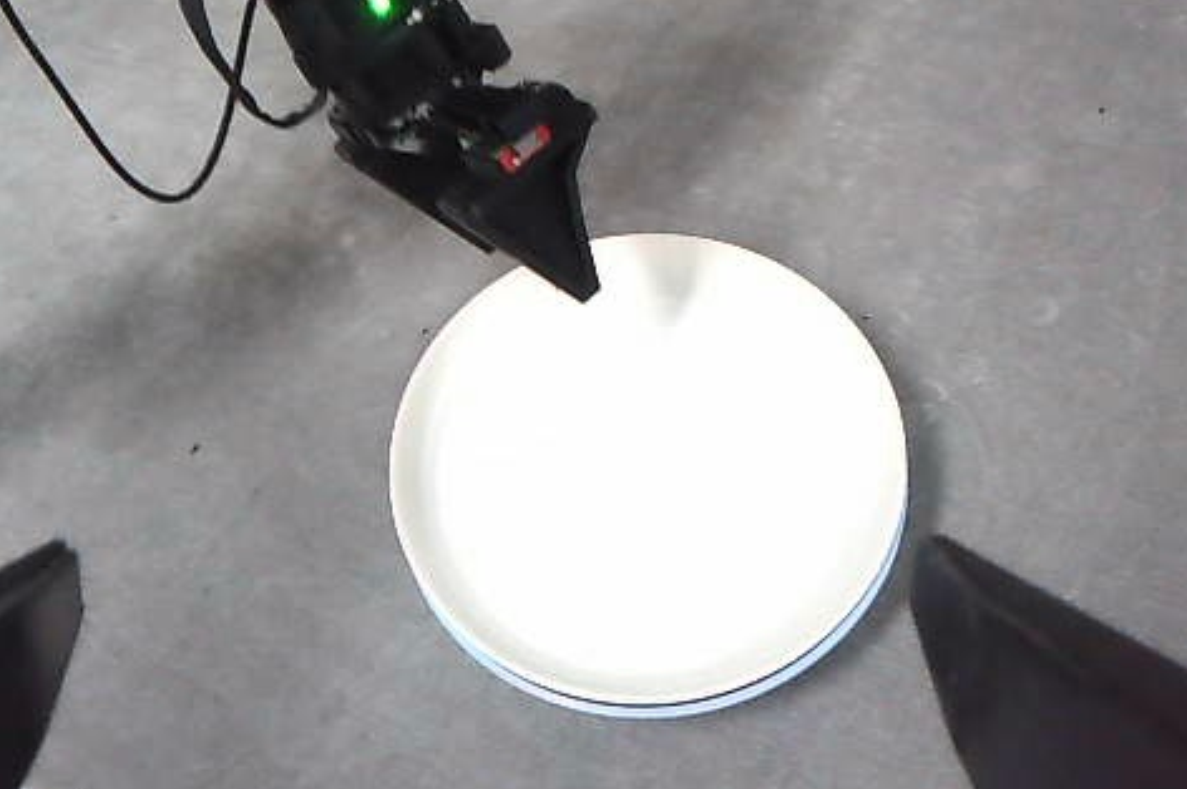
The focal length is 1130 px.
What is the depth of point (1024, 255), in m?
0.507
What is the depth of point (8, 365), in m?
0.590
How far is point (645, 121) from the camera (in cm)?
60.5
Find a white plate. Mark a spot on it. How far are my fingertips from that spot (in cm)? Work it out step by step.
Where the fingertips would meet: pixel (504, 574), depth ≈ 12.3 cm
White plate: pixel (652, 476), depth ≈ 47.5 cm
Forward = object depth − fingertip depth = 47.5 − 12.3 = 35.2 cm
Right of the fingertips ≈ 6.5 cm
Down from the fingertips ≈ 4.3 cm
Straight-line distance = √(forward² + right² + down²) = √(35.2² + 6.5² + 4.3²) = 36.1 cm
